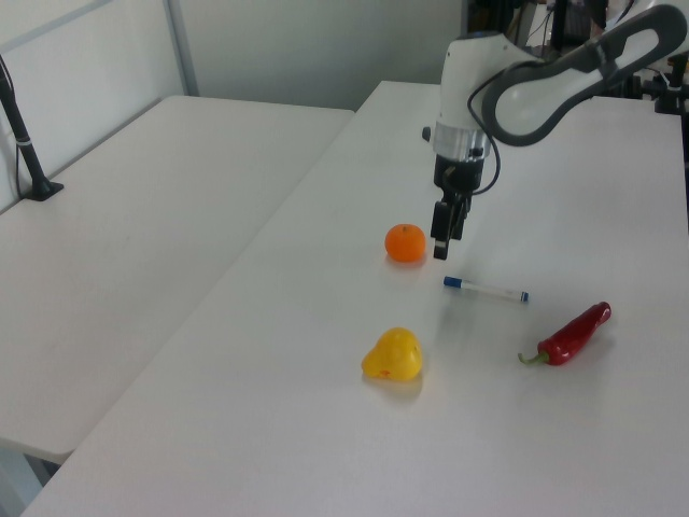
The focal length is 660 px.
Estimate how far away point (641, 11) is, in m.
0.794
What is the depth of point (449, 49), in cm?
94.5
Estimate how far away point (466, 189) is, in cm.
101.0
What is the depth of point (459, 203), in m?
1.038
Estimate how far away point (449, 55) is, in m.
0.943
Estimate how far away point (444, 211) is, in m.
0.998
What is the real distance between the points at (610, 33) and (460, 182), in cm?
29.7
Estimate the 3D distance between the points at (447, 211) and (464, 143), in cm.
10.4
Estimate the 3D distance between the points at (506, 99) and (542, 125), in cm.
5.7
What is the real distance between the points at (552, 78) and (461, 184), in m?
0.229
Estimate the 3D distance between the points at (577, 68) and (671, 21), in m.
0.114
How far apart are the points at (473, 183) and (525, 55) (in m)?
0.199
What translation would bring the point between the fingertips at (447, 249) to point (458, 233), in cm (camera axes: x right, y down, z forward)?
2.3, -2.8, 2.9
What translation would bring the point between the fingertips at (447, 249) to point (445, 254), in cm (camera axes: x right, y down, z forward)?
-1.1, 0.9, -4.9
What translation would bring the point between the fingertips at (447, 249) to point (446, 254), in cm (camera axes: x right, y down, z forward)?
-1.0, 0.9, -5.0
